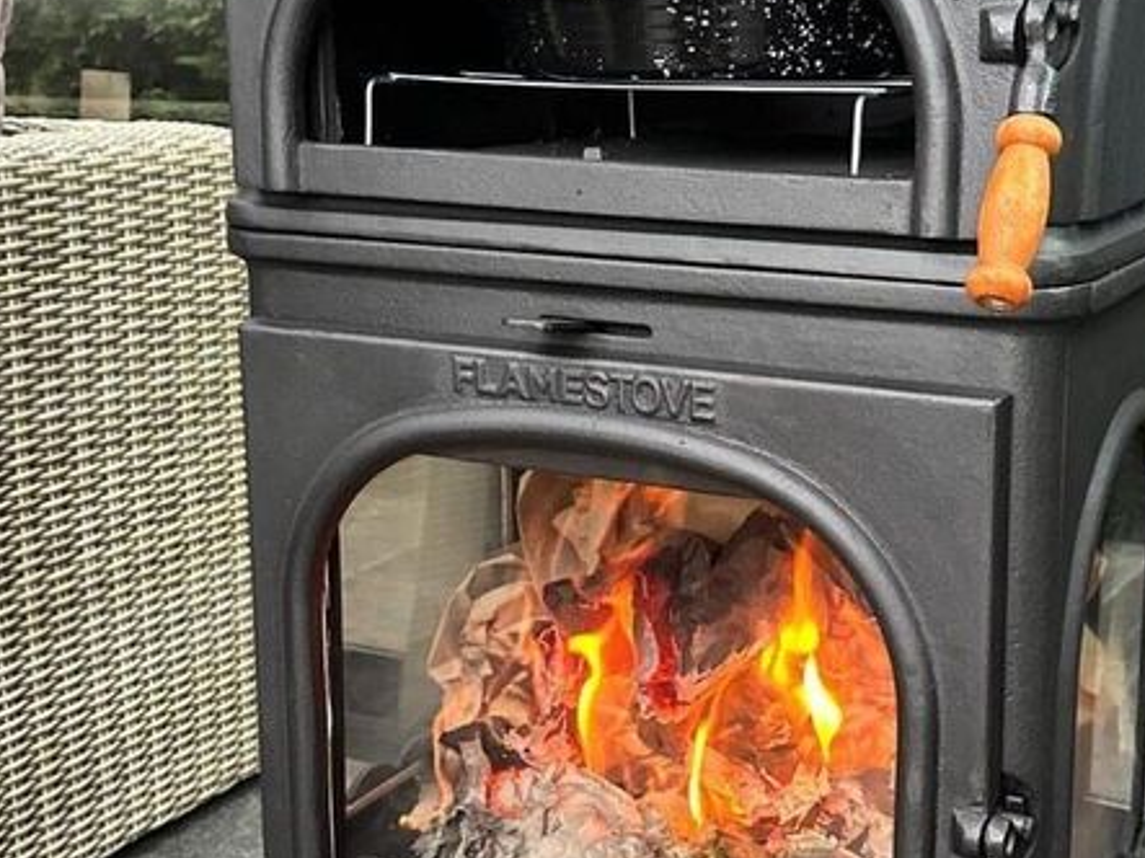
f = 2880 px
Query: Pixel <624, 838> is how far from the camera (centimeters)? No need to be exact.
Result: 168 centimeters
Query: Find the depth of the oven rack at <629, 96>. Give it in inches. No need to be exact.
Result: 68 inches
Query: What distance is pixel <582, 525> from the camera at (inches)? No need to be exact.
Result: 66 inches
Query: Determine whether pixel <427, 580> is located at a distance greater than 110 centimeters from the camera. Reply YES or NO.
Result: YES
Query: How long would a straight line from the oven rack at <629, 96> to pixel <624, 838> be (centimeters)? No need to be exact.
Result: 44 centimeters
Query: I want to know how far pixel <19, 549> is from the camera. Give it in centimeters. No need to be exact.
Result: 218 centimeters
